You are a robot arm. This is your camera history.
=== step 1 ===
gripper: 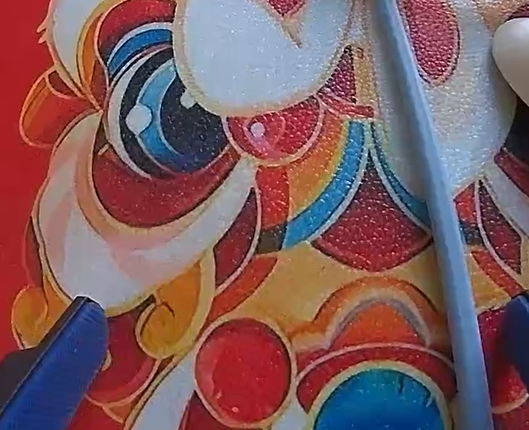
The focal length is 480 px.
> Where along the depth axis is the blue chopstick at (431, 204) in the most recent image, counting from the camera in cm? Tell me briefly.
The camera is 12.3 centimeters from the blue chopstick at (431, 204) in the most recent image.
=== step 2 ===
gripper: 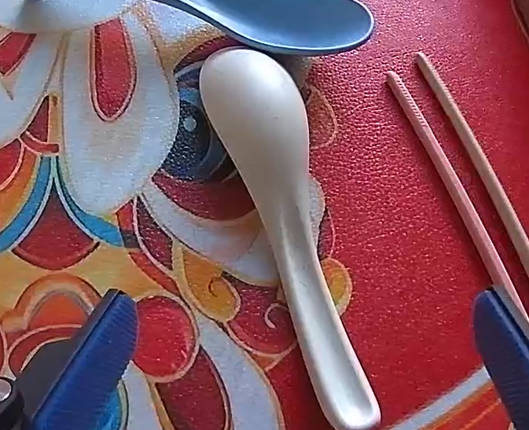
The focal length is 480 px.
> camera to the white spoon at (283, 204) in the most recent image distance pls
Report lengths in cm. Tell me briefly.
About 16.1 centimeters from the camera.
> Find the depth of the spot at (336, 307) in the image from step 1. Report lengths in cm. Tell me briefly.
About 11.9 centimeters from the camera.
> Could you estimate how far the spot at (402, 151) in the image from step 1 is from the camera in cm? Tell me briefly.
The depth is 12.7 centimeters.
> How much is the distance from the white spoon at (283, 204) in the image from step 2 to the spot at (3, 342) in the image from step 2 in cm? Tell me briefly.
It's about 10.6 centimeters.
